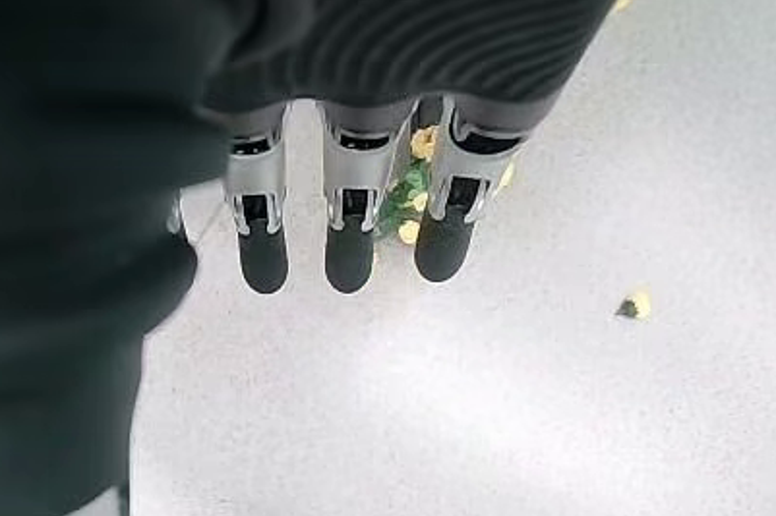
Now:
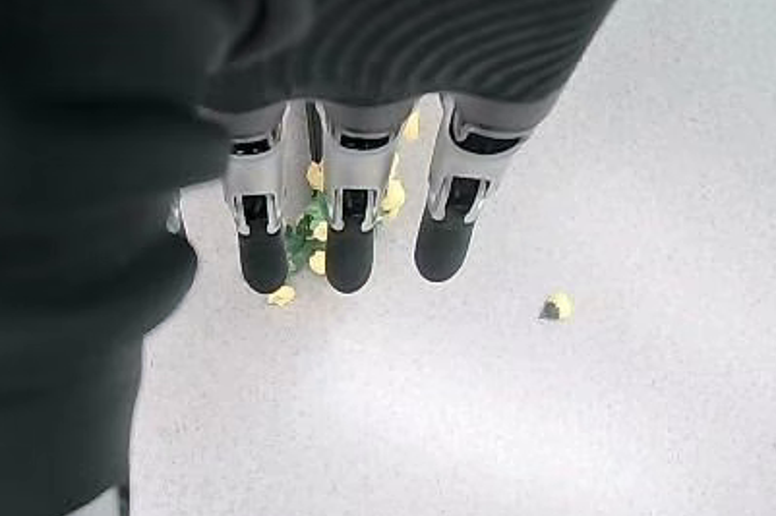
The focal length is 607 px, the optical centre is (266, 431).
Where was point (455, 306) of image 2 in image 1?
[535, 293]
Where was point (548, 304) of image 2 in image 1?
[627, 302]
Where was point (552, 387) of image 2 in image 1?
[618, 385]
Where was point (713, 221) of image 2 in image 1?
out of view
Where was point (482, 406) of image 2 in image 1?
[547, 395]
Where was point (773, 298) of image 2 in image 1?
out of view
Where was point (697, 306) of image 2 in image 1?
[774, 322]
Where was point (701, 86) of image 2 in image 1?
out of view
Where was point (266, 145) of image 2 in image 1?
on the gripper
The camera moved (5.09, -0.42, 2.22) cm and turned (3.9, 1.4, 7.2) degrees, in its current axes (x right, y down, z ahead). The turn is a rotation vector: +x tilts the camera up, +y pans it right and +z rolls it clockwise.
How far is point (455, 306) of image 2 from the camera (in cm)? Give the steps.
Same point in image 1: (535, 293)
Lens distortion: small
With the camera's turn undone = (535, 293) rotated by (-3.9, -1.4, -7.2) degrees = (497, 306)
Parallax in x = 497 − 455 = 42 px
Pixels from centre = 497 − 266 = 231 px
Depth = (focal length × move right − pixels from centre × move ahead) ÷ parallax = (607 × 5.09 − 231 × 2.22) ÷ 42 = (3089.63 − 512.82) ÷ 42 = 2576.81 ÷ 42 = 61.4 cm
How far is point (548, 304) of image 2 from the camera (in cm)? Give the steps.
Same point in image 1: (627, 302)
Lens distortion: small
With the camera's turn undone = (627, 302) rotated by (-3.9, -1.4, -7.2) degrees = (586, 304)
Parallax in x = 586 − 548 = 38 px
Pixels from centre = 586 − 266 = 320 px
Depth = (focal length × move right − pixels from centre × move ahead) ÷ parallax = (607 × 5.09 − 320 × 2.22) ÷ 38 = (3089.63 − 710.4) ÷ 38 = 2379.23 ÷ 38 = 62.6 cm
